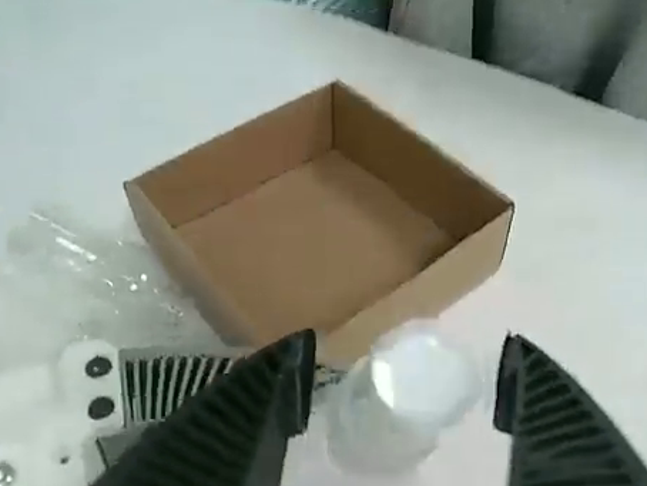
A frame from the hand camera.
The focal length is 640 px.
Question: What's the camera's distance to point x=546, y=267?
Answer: 358 mm

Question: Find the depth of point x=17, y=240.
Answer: 404 mm

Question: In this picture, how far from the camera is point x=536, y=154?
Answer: 420 mm

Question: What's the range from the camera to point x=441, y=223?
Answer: 382 mm

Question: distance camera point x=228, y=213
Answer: 403 mm

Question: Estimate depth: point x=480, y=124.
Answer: 444 mm

